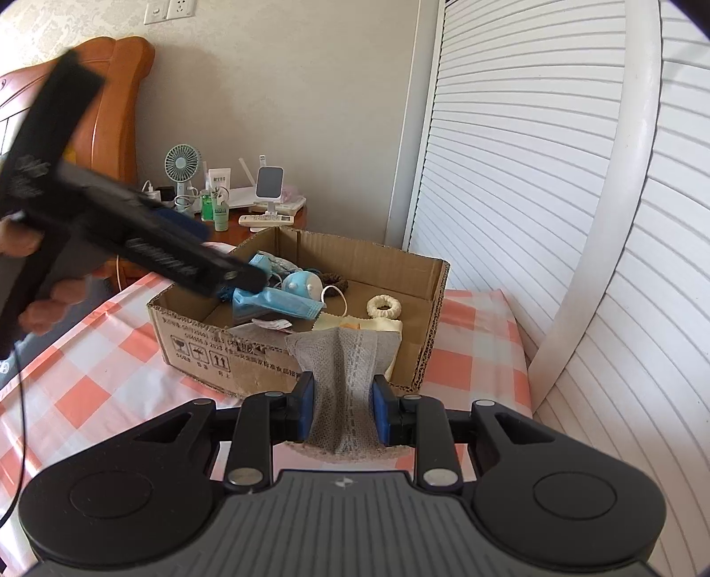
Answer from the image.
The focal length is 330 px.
Question: In terms of depth, which comes first from the camera: the bed at column 106, row 368 or the spot at column 411, row 274? Tell me briefly.
Answer: the bed at column 106, row 368

Question: Say the depth of the spot at column 508, row 252. Answer in a sentence.
Answer: I'd say 49.9 cm.

Question: Does the spot at column 490, row 172 or the spot at column 258, row 353 sit farther from the camera? Tell me briefly.
Answer: the spot at column 490, row 172

Question: Find the distance between the spot at column 486, row 58 and the camera. Answer in a sentence.
Answer: It's 49.2 cm away.

Question: Who is nearer to the camera, the spot at column 534, row 84 or the spot at column 391, row 194? Answer in a sentence.
Answer: The spot at column 534, row 84 is nearer.

Question: Work out how far the spot at column 258, row 353 is from the bed at column 106, row 368. Tell me briefly.
Answer: Approximately 21.4 cm.

